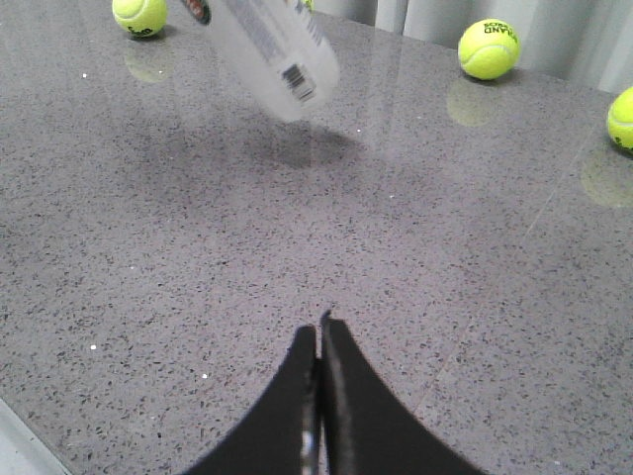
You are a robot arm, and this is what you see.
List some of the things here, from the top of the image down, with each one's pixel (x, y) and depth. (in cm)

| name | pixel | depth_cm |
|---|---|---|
| yellow tennis ball | [489, 48] | 55.2 |
| yellow tennis ball | [620, 113] | 46.3 |

